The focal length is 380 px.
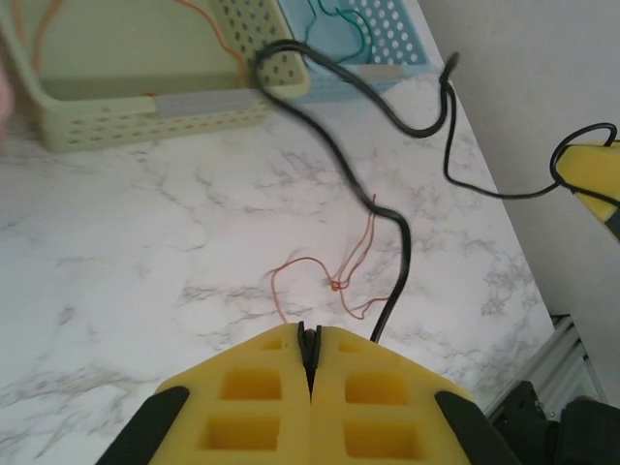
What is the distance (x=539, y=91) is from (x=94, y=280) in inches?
27.38

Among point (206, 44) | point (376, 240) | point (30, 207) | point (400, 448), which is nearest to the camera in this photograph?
point (400, 448)

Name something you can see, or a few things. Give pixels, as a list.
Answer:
- red cable (329, 278)
- black cable (406, 253)

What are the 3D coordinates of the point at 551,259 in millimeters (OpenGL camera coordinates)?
(435, -49, -669)

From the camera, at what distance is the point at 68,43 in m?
0.303

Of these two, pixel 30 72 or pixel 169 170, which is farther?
pixel 169 170

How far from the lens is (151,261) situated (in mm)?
297

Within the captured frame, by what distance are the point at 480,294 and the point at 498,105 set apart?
0.361 meters

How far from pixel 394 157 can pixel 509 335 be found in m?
0.308

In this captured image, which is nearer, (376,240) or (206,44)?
(206,44)

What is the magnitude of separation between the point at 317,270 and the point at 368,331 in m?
0.088

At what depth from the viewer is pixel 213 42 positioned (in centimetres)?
38.5

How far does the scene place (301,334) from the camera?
0.085m

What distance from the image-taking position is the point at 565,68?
1.924ft

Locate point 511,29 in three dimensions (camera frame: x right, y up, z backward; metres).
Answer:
(0.342, 0.341, -0.631)

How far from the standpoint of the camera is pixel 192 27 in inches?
14.79

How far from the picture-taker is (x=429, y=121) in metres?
0.582

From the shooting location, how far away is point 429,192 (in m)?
0.531
